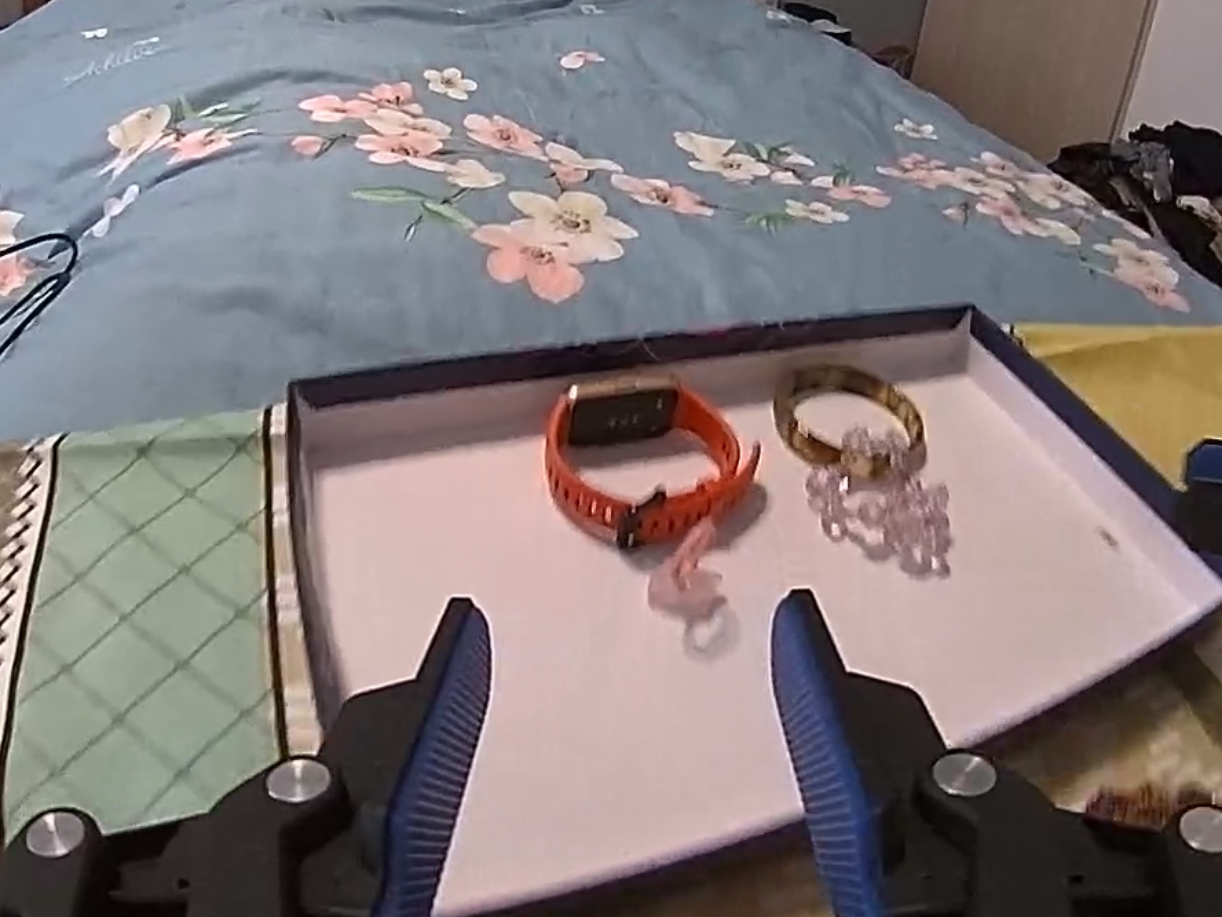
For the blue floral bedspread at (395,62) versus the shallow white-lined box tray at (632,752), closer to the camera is the shallow white-lined box tray.
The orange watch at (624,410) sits 11.8 inches from the camera.
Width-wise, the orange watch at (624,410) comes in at 2.6 inches.
